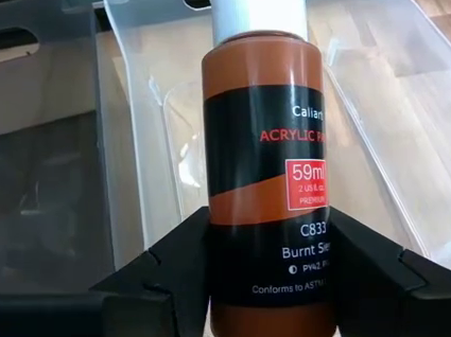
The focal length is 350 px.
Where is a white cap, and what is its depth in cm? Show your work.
Pixel: (256, 3)
Edges: (212, 11), (304, 6)
Span in the image = √((304 − 212)² + (11 − 6)²) = 92 px
True span ≈ 2.5 cm
Depth = focal length × true span / span in the image = 350 × 2.5 / 92 = 9.5 cm
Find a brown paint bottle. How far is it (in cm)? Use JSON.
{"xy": [273, 321], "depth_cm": 8.1}
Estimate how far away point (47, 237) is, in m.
0.19
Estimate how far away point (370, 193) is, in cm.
19.0
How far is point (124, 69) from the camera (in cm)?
25.3
